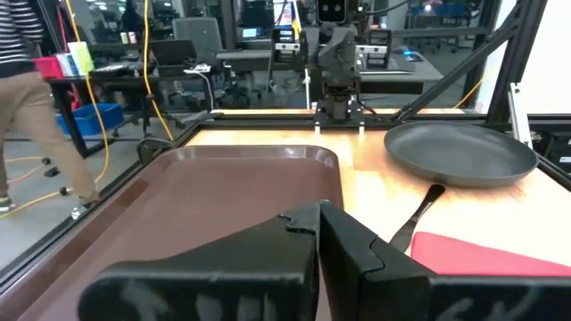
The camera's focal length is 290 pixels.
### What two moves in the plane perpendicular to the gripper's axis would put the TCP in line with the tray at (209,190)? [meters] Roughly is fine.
It's 0.15 meters to the left and 0.16 meters down.

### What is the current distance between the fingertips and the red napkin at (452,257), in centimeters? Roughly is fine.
Looks like 30 centimeters.

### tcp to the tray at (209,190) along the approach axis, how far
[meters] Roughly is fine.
About 0.36 meters.

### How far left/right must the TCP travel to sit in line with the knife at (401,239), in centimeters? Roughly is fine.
14 centimeters to the right, more or less.

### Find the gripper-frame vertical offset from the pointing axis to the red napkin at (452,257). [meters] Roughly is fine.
It's 0.16 meters down in the gripper's frame.

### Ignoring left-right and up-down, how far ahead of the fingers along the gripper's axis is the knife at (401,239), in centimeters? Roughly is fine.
About 22 centimeters, forward only.

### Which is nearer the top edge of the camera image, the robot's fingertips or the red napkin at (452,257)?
The robot's fingertips are nearer the top of the camera image than the red napkin at (452,257).

